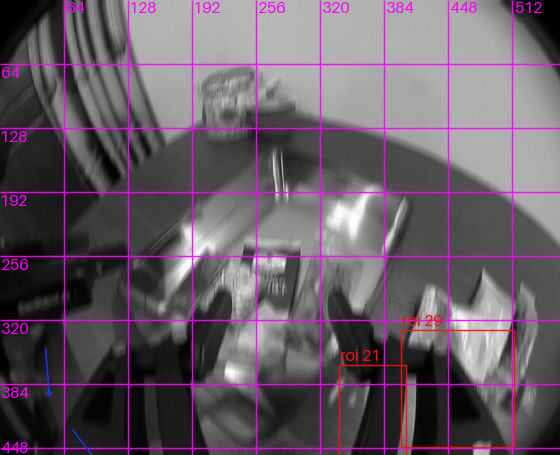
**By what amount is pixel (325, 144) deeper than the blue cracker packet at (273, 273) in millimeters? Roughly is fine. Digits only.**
156

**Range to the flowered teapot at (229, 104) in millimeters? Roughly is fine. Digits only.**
325

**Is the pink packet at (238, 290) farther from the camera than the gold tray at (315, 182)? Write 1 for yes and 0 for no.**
0

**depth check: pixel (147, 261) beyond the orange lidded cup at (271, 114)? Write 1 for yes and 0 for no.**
0

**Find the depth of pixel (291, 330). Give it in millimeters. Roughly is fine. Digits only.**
143

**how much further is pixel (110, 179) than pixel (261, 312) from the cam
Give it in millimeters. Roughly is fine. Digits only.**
555

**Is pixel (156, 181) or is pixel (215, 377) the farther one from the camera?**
pixel (156, 181)

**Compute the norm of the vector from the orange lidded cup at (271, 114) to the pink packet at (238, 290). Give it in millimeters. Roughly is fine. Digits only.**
282

